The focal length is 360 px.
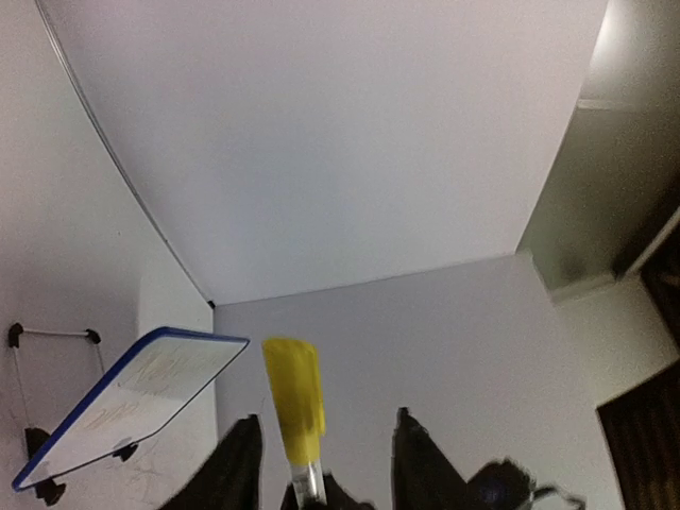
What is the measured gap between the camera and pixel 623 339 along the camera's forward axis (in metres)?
1.227

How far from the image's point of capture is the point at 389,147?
65.7cm

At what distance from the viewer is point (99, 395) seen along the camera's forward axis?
19.5 centimetres

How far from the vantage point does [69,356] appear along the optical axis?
33.4 cm

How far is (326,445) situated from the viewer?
770mm

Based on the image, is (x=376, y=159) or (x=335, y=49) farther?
(x=376, y=159)

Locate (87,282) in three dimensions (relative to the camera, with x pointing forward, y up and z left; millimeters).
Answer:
(403, -45, 322)

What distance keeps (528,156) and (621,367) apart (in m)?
1.162

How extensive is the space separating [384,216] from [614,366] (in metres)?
1.294

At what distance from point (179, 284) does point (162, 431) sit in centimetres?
32.7

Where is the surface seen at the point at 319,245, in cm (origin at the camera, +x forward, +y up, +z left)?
(85.5, 0.6, 2.8)

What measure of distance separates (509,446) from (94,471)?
2.833 feet

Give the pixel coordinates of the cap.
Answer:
[295,400]

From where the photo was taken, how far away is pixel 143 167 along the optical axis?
0.583m

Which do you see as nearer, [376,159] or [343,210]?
[376,159]

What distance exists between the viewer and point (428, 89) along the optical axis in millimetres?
567

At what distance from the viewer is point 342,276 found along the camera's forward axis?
981 mm

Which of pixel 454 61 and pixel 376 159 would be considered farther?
pixel 376 159
